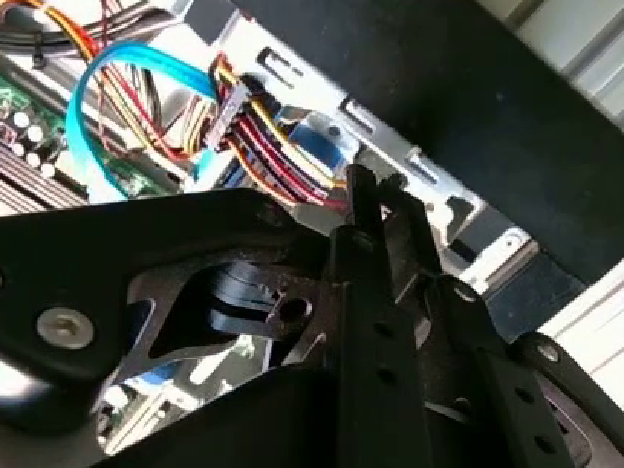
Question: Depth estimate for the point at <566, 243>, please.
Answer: 15.9 cm

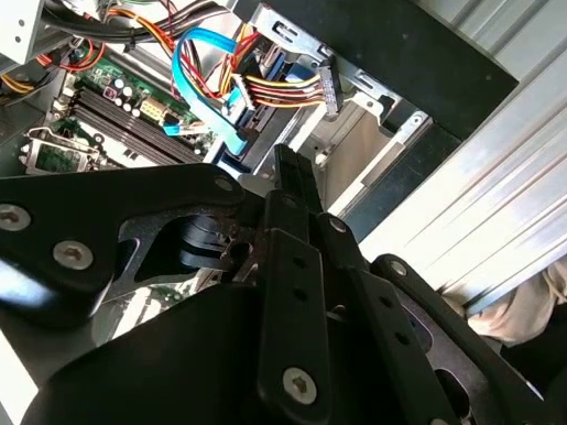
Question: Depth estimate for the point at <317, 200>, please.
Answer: 14.5 cm

